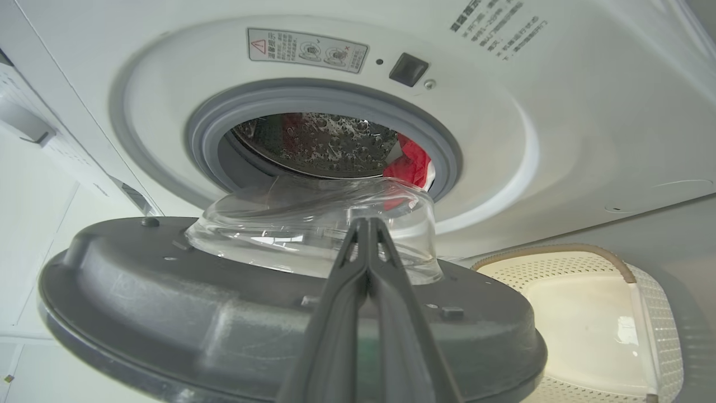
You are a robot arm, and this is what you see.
Could you work out the distance between the point at (239, 46) and the point at (615, 89) (millimeters)? Reply in plain English.

The vector from the point at (239, 46) to the point at (615, 89) has a length of 220 mm.

Is the point at (497, 137) farther from the camera than the point at (522, 104), or is it the other way around? Reply in plain English.

Between the point at (522, 104) and the point at (497, 137), the one that lies farther from the camera is the point at (497, 137).

Can you tell me which is farther away, the point at (307, 92) or the point at (485, 164)? Reply in plain English.

Depth comparison of the point at (307, 92) and the point at (485, 164): the farther is the point at (485, 164).

Depth comparison between the point at (239, 46) and the point at (523, 64): which is farther? Reply in plain English.

Looking at the point at (239, 46) and the point at (523, 64), the one further back is the point at (239, 46).

What's the camera depth reading for the point at (615, 89) (millimeters)? Reply in plain English.

The picture puts the point at (615, 89) at a depth of 144 mm.

Say how far the point at (522, 104) is from the point at (523, 64). Give it in millimeters. Reply in plain English.

The point at (522, 104) and the point at (523, 64) sit about 32 mm from each other.

